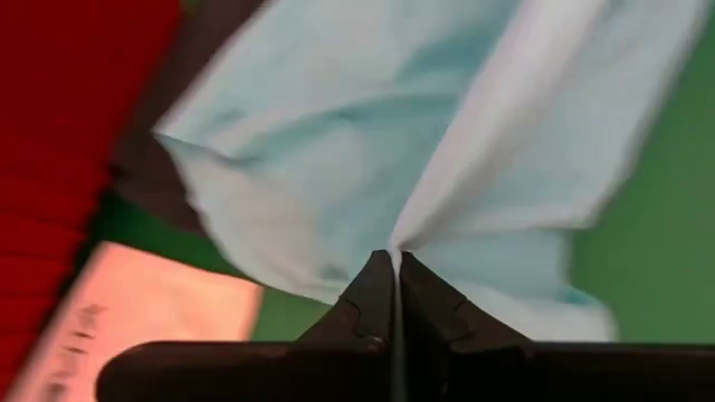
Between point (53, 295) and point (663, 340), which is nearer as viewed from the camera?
point (663, 340)

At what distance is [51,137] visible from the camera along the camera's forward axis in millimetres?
307

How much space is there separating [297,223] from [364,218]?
0.058m

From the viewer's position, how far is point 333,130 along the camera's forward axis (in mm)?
306

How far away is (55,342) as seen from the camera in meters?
0.344

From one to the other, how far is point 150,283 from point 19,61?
0.209 metres

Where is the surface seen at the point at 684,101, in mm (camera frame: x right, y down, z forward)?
(263, -84, 291)

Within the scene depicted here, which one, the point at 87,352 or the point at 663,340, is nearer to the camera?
the point at 663,340

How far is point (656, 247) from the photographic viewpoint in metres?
0.262

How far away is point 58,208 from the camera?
326 mm

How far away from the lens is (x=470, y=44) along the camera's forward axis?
293mm

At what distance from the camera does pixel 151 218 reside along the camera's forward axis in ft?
1.202

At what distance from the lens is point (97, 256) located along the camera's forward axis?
365 millimetres

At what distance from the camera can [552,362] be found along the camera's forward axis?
0.115ft

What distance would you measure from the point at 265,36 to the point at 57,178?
224mm

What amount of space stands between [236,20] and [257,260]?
229mm

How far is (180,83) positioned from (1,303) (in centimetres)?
24.1

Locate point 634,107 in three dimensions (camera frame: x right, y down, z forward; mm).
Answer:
(220, -78, 288)

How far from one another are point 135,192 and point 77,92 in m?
0.100

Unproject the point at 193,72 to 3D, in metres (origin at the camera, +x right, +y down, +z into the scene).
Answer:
(-0.158, -0.126, 0.340)
